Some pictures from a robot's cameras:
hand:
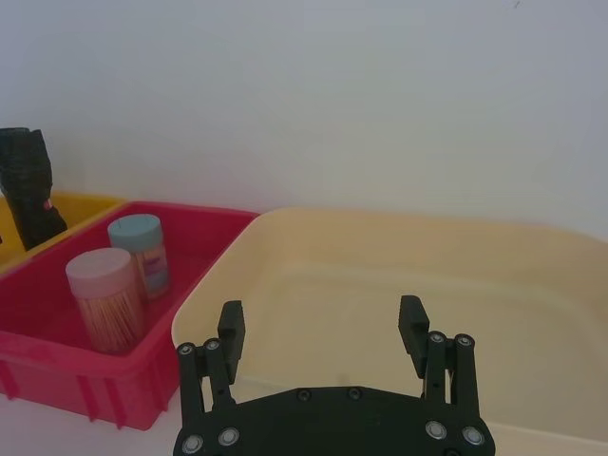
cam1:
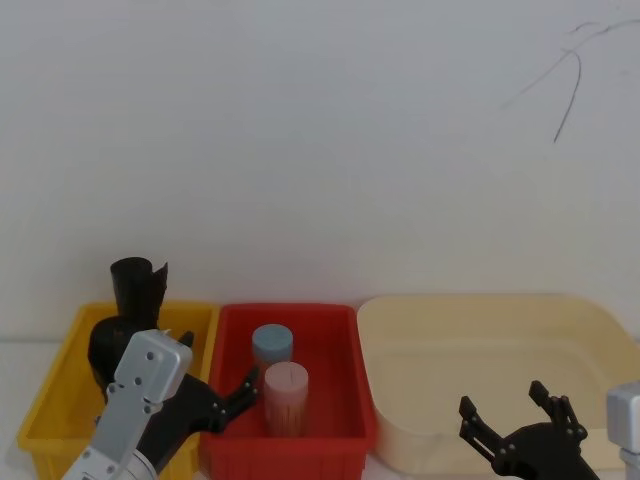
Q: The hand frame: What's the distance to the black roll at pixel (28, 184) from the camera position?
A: roughly 16.2 inches
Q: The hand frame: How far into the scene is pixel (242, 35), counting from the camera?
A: roughly 15.2 inches
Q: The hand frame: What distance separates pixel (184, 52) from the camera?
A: roughly 15.9 inches
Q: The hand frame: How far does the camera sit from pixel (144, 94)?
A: roughly 17.1 inches
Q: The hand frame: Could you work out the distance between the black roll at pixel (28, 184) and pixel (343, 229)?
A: roughly 14.0 inches
